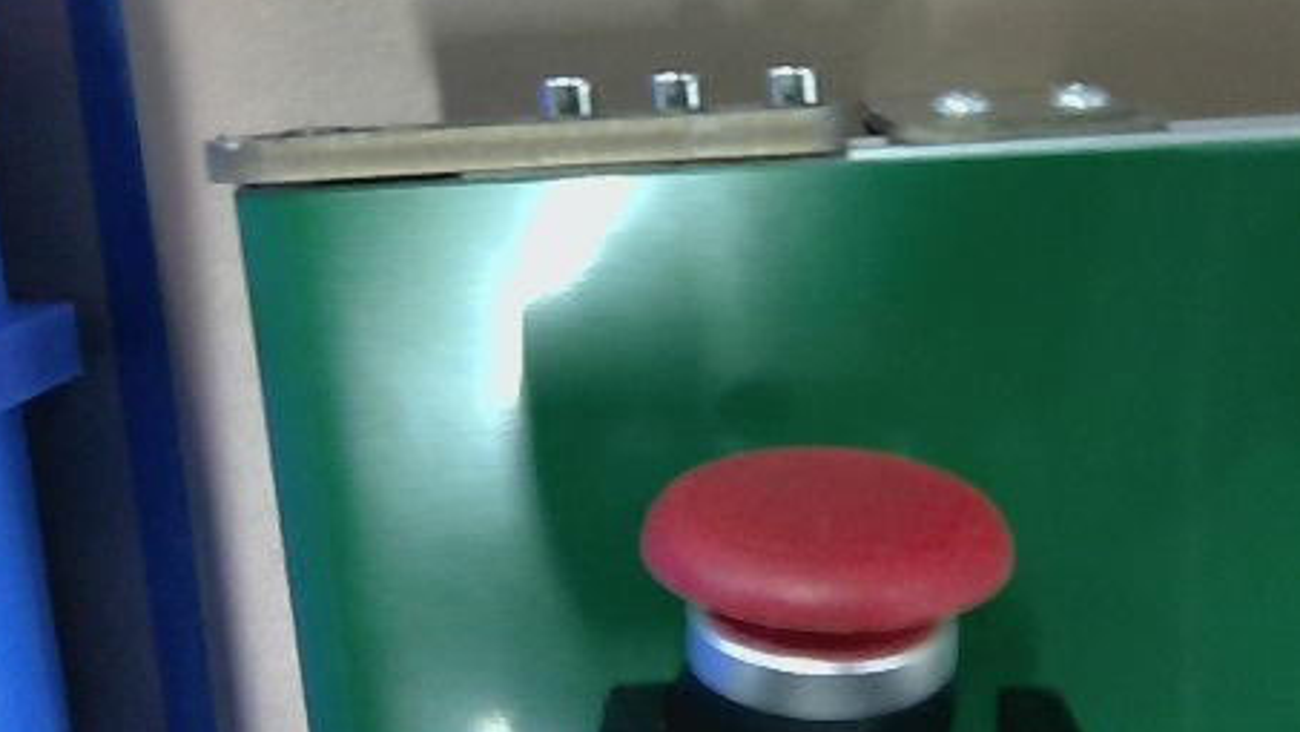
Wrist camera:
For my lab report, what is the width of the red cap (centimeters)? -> 3.9cm
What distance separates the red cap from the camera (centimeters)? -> 13.4cm
